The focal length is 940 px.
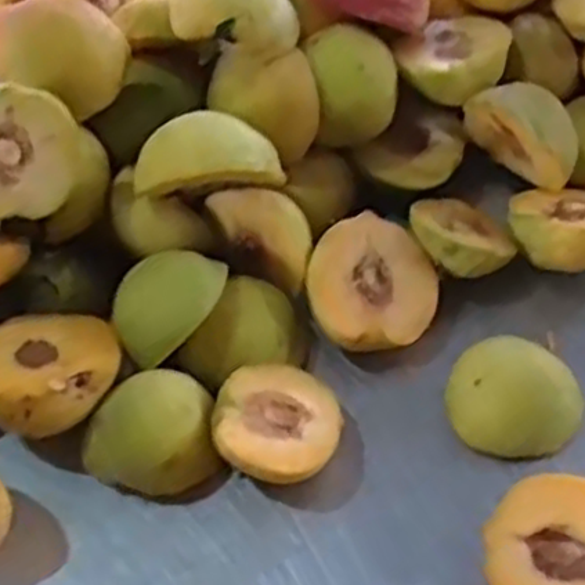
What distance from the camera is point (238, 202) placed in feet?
1.47

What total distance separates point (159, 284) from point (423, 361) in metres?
0.13

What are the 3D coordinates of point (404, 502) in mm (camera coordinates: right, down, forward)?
(49, 91, 402)

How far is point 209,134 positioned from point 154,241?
6.2cm

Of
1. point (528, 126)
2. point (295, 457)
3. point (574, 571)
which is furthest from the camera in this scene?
point (528, 126)

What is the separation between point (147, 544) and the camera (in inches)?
15.88

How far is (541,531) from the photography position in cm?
36.5

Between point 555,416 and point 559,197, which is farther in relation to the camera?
point 559,197

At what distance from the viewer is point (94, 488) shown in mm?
421

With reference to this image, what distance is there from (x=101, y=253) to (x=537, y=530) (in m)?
0.25

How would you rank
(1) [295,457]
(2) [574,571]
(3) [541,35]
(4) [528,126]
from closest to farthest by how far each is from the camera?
(2) [574,571] < (1) [295,457] < (4) [528,126] < (3) [541,35]

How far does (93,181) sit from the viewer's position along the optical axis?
0.45 metres

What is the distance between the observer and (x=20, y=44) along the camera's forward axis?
43.2 cm

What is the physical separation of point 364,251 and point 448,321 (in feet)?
0.18

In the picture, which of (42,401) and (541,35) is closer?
(42,401)

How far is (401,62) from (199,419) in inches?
8.08

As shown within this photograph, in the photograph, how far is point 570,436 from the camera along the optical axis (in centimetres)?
41.0

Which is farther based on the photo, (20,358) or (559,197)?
(559,197)

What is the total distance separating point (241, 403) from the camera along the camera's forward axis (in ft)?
1.33

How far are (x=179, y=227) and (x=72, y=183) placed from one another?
52 mm

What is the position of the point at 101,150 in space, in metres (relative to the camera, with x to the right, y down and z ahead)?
(-0.091, -0.067, 0.462)

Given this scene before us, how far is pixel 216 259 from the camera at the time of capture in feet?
1.52

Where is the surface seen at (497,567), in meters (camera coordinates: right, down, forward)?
(0.081, 0.109, 0.364)
